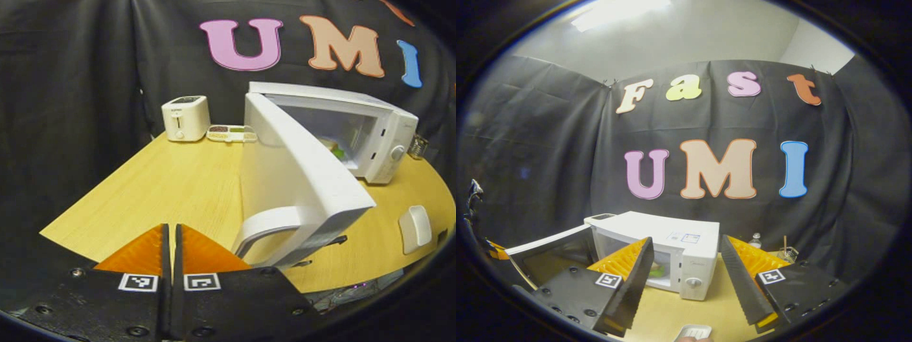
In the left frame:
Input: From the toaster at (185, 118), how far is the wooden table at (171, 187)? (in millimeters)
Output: Around 295 millimeters.
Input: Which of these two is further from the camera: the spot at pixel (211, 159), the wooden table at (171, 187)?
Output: The spot at pixel (211, 159).
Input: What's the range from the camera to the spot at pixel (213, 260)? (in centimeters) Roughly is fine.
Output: Around 10 centimeters.
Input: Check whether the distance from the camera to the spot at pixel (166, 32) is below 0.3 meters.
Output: No.
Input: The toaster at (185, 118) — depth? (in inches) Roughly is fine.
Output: Around 25 inches.
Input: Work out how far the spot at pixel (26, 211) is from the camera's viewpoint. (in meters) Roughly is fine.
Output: Around 0.40 meters.
